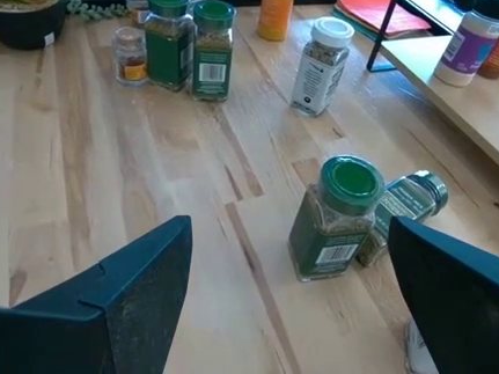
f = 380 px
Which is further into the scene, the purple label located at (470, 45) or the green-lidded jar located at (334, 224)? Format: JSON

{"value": "purple label"}

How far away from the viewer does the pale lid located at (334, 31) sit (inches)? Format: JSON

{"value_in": 15.6}

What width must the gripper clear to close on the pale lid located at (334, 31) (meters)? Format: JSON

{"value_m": 0.042}

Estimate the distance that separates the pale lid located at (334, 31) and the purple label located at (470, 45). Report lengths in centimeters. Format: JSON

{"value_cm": 17.2}

